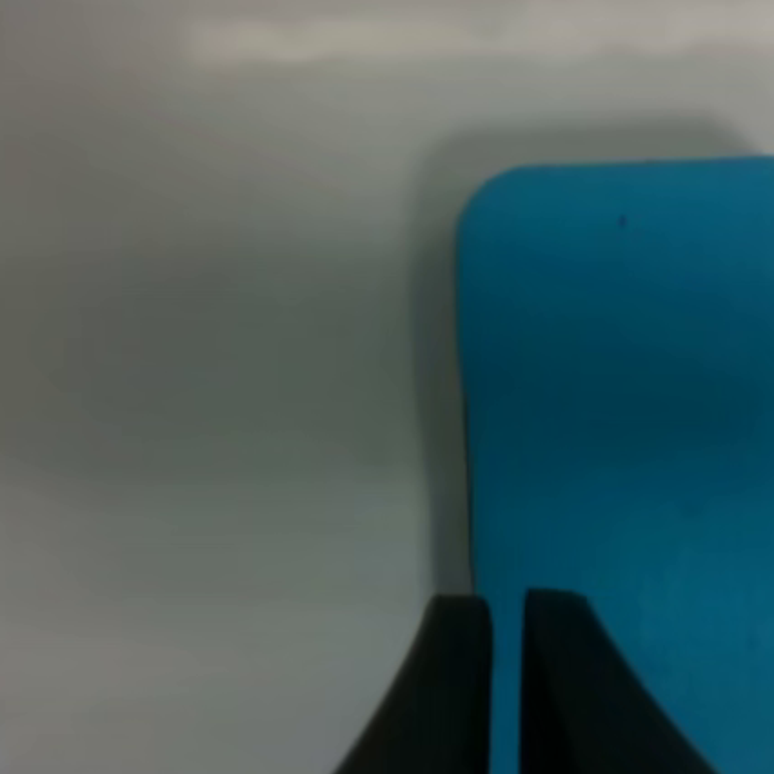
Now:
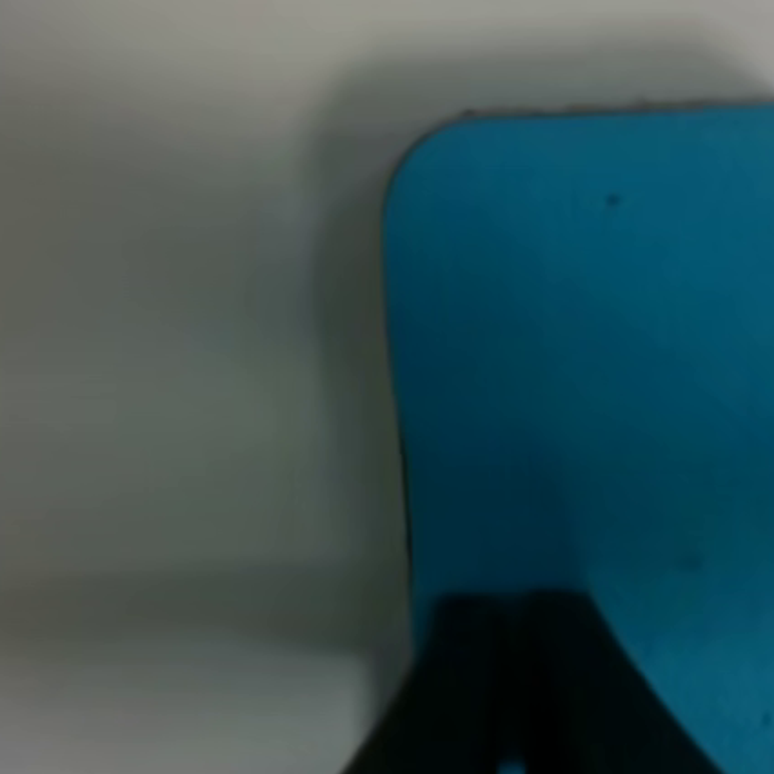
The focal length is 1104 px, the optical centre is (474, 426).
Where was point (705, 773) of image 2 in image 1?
on the gripper
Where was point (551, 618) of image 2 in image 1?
on the gripper
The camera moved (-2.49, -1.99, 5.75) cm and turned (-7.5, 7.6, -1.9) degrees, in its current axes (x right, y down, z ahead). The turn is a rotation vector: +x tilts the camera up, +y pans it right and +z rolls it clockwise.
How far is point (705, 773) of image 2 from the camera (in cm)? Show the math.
Match in image 1: it moves with the camera, so can't triangulate
Depth ≈ 8.5 cm
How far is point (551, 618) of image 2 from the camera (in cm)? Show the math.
Match in image 1: it moves with the camera, so can't triangulate
Depth ≈ 11.0 cm
